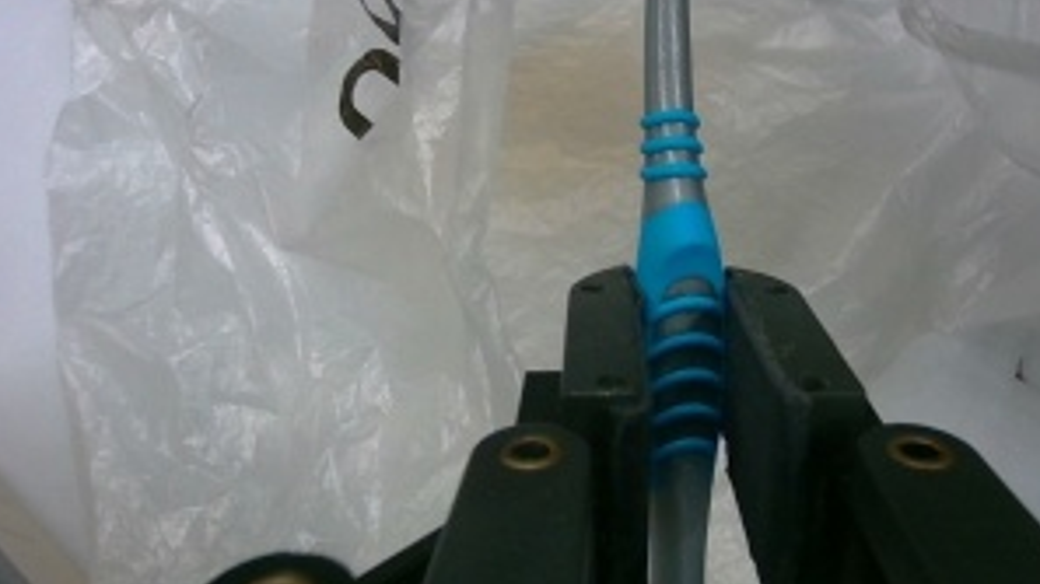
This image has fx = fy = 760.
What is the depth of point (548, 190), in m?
0.30
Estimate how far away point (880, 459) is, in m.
0.07
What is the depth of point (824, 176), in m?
0.31
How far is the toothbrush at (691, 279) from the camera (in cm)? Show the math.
Actual size ~ 1.2 cm
Opposite edges: (639, 279), (723, 279)
Size in the image = 723 - 639 = 84 px
Depth = focal length * actual size / size in the image = 760 * 1.2 / 84 = 10.9 cm
